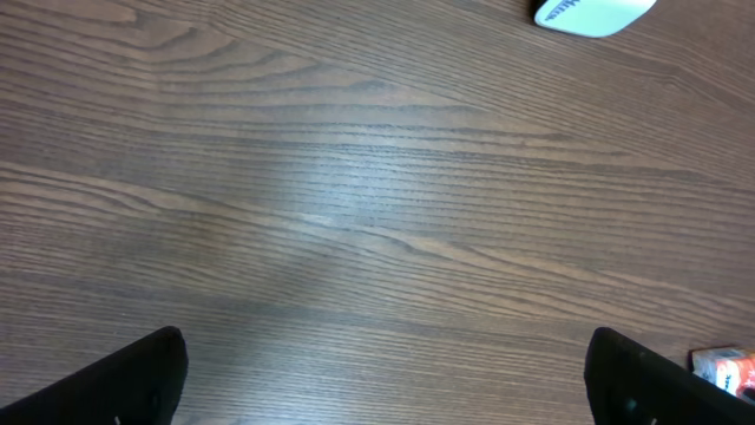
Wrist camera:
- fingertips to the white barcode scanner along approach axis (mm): 299
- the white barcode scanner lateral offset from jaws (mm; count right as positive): 181
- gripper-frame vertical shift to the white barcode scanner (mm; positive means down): -79
